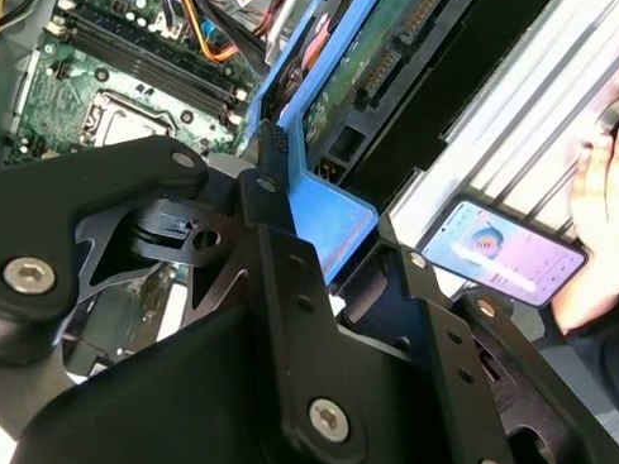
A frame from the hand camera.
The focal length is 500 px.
1. Checking: how far is the spot at 575,266 from my camera right now? (in metres)
Around 0.524m.
2. Checking: how far is the spot at 19,263 from my camera right now? (in metres)
Around 0.065m.
3. Checking: how far is the spot at 560,20 from my camera right now? (in metres)
Around 0.403m.
4. Checking: how far is the spot at 371,366 from my camera right now? (in metres)
Around 0.087m.
